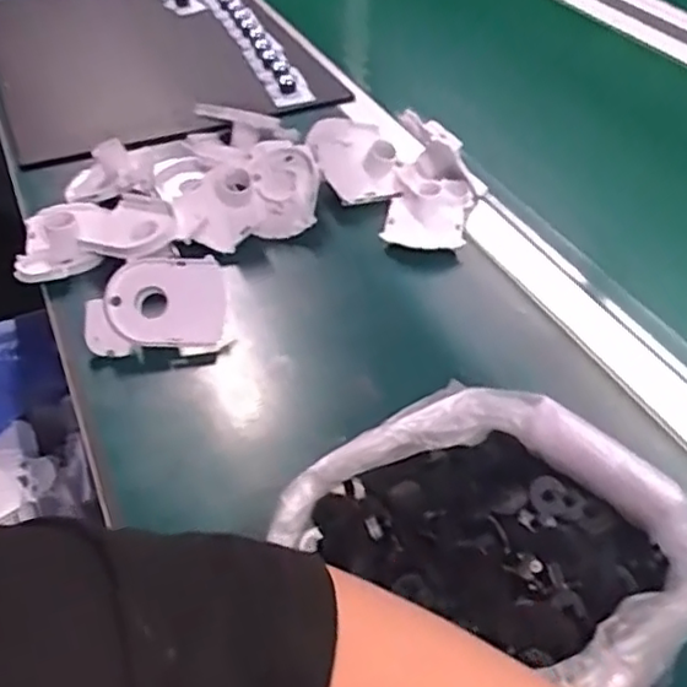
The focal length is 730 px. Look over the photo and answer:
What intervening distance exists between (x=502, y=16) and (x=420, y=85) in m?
0.209

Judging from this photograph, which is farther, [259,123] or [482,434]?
[259,123]

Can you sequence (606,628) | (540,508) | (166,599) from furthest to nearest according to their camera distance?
1. (540,508)
2. (606,628)
3. (166,599)

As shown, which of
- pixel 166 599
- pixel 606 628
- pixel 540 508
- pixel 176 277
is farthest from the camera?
pixel 176 277

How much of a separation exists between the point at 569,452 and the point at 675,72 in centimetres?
124.6

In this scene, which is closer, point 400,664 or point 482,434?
point 400,664

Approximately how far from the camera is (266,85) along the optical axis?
81.5 cm

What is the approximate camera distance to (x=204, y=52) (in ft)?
3.544

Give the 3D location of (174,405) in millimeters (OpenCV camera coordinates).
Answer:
(-118, 43, 509)

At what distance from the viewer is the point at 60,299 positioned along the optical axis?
0.590 m

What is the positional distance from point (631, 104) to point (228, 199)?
1122 millimetres

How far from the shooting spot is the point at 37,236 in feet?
1.978

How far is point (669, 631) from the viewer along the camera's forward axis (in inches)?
12.73

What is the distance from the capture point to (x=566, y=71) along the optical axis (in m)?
1.451

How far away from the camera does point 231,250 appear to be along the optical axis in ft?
2.004

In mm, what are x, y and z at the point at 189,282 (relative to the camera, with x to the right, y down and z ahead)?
(-113, -45, 538)

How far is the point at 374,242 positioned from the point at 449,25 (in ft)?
3.115

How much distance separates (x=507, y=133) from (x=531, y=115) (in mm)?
65

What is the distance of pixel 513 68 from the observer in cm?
145.2

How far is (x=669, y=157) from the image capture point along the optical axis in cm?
148.5

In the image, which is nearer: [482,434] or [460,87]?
[482,434]

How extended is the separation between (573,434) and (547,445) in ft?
0.046

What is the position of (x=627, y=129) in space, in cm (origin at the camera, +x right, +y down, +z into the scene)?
(57.8, -43.6, 148.5)
